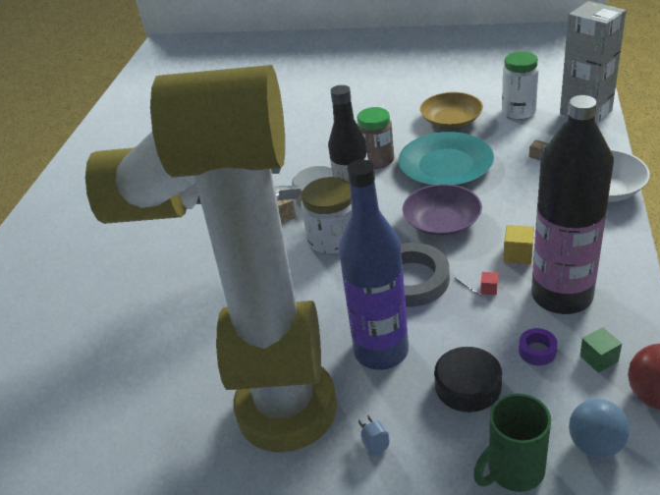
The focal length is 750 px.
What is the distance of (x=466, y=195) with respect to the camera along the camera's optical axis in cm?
123.9

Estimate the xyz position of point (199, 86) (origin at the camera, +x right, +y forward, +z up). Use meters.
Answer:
(-0.117, 0.687, 0.145)

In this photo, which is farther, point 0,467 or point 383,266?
point 0,467

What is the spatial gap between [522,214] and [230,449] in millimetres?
600

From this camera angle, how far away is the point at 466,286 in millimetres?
1102

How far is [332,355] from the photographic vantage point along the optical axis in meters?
1.035

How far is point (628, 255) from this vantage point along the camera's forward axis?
43.77 inches

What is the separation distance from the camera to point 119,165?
97.3 centimetres

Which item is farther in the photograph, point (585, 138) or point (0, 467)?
point (0, 467)

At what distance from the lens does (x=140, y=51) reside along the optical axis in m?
1.869

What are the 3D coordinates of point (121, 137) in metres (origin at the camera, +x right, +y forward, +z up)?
(-0.425, 1.556, 0.223)

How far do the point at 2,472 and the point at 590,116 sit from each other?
83.8cm

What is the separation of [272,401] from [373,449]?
0.436 ft

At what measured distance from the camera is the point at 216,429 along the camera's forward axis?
96.3 centimetres

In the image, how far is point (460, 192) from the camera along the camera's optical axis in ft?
4.089

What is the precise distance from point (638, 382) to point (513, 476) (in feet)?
0.639

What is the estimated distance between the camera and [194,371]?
1043 millimetres

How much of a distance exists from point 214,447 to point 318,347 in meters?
0.185

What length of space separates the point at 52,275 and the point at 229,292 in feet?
1.799

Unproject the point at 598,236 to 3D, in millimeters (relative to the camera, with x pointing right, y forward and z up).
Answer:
(348, 961, 15)

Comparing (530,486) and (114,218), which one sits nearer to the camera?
(530,486)
